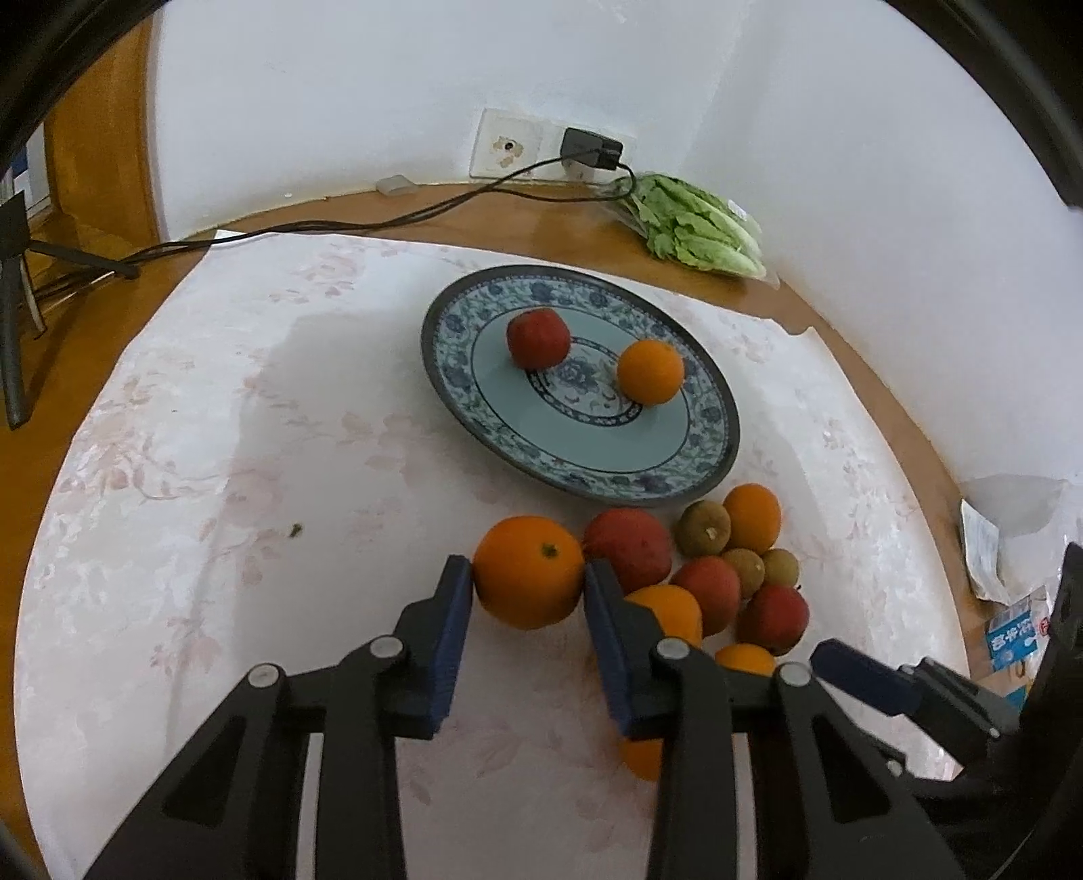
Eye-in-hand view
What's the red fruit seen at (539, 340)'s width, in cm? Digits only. 3.1
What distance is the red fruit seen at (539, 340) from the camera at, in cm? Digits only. 19.1
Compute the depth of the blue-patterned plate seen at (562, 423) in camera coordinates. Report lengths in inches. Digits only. 7.6
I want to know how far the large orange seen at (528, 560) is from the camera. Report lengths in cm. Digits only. 11.4
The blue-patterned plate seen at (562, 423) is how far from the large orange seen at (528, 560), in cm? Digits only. 9.3
